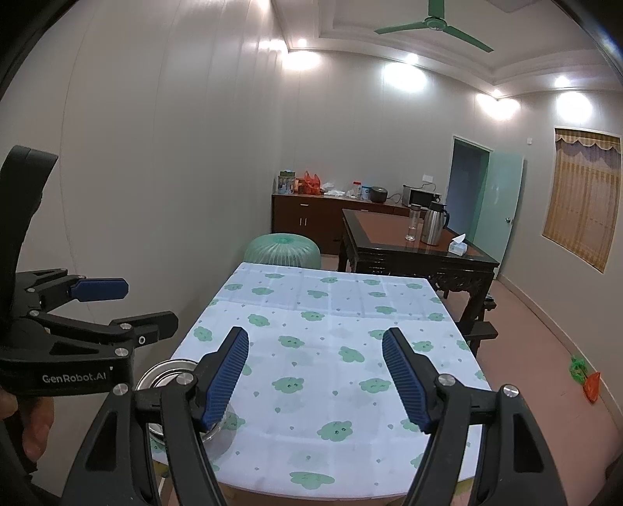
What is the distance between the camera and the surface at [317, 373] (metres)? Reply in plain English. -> Looking through the camera, the surface at [317, 373] is about 0.50 m away.
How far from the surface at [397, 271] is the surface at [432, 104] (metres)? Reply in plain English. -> As the crow flies, the surface at [432, 104] to the surface at [397, 271] is 3.14 m.
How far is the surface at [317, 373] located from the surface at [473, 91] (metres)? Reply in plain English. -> From the surface at [317, 373] to the surface at [473, 91] it is 4.51 m.
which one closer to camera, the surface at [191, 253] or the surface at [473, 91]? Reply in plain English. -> Comparing how far the surface at [191, 253] and the surface at [473, 91] are from the camera, the nearer is the surface at [191, 253].
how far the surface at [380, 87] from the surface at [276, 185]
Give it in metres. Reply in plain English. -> The distance separating the surface at [380, 87] and the surface at [276, 185] is roughly 2.10 m.
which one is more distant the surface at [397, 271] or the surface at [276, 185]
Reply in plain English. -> Depth comparison of the surface at [397, 271] and the surface at [276, 185]: the farther is the surface at [276, 185].
